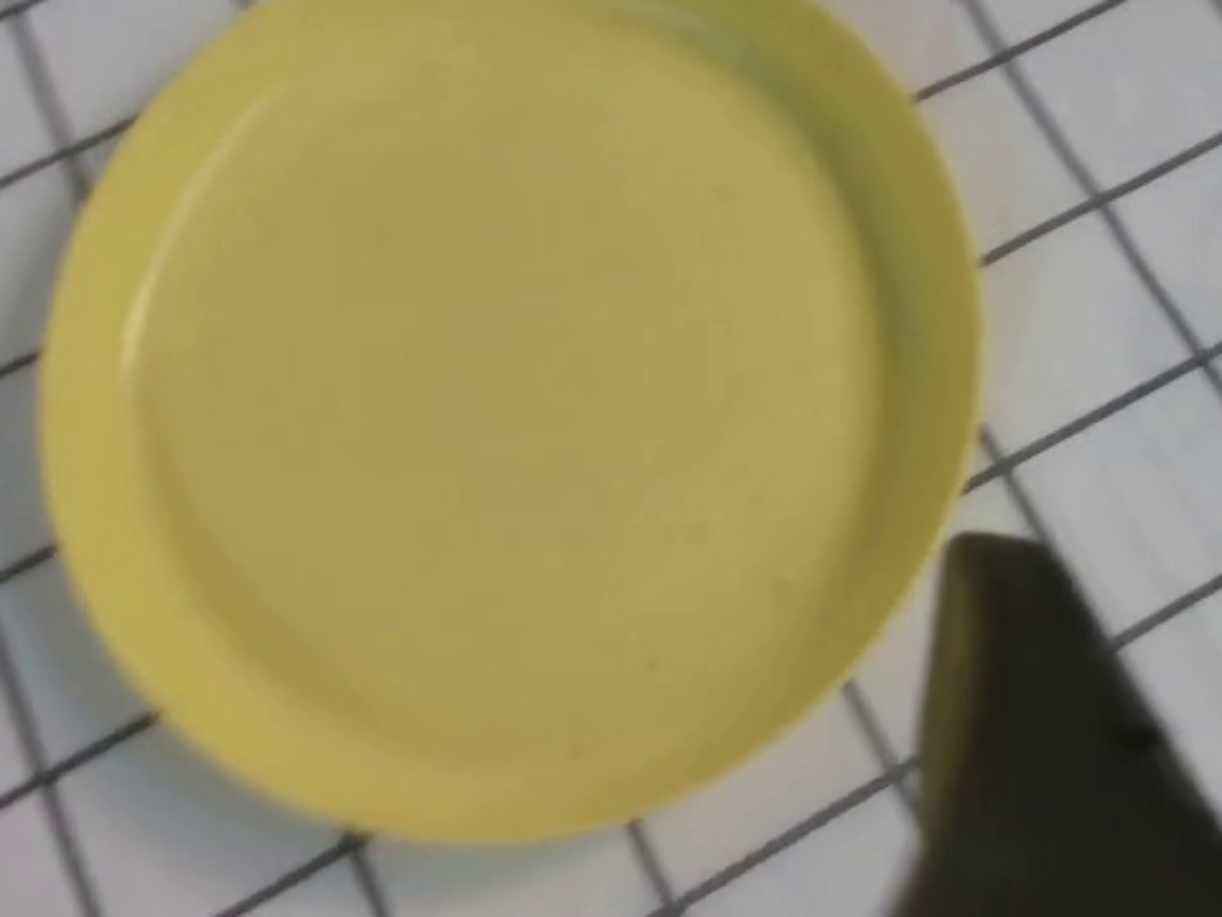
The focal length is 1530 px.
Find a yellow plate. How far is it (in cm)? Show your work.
Pixel: (510, 357)
Edges: (94, 620), (925, 135)
Size in pixels = √((925 − 94)² + (620 − 135)²) = 962 px
Real size ≈ 19.4 cm
Depth = focal length × real size ÷ size in pixels = 1530 × 19.4 ÷ 962 = 30.9 cm
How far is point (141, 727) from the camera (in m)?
0.309
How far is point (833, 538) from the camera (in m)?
0.310
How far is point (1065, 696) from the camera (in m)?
0.085
